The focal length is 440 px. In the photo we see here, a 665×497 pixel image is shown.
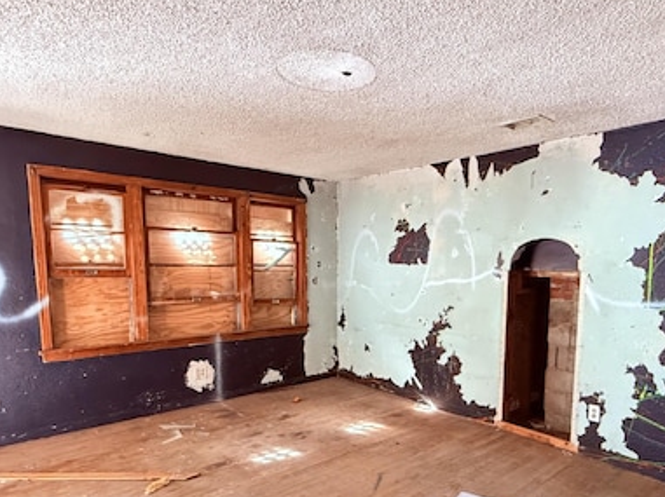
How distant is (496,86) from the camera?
2.46 metres

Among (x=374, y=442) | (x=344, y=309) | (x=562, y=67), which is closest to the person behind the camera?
(x=562, y=67)

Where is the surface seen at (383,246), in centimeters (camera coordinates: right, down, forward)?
(60, 1, 493)

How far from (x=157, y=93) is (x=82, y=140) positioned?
1.53m

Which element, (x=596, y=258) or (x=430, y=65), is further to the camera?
(x=596, y=258)

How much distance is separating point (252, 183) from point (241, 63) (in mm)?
2544

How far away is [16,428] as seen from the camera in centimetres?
353

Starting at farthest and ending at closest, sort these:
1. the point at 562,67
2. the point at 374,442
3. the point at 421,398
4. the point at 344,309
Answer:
1. the point at 344,309
2. the point at 421,398
3. the point at 374,442
4. the point at 562,67

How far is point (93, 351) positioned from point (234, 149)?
2.11 m

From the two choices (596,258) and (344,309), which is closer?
(596,258)

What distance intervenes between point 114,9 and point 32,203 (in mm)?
2381

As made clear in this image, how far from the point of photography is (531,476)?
267 cm

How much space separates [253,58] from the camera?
7.46ft

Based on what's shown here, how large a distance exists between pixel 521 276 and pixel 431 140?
143cm

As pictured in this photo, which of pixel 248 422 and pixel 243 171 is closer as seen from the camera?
pixel 248 422

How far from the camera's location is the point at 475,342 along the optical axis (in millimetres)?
3877

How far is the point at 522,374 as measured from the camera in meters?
3.80

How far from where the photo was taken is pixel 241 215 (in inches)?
186

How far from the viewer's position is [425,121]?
10.2 feet

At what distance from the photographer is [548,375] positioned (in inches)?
156

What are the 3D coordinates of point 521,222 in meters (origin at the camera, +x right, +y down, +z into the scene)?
(1.60, -0.20, 3.60)

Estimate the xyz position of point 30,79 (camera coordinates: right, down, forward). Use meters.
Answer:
(-1.59, -0.86, 2.70)

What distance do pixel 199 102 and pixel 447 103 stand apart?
1.50m
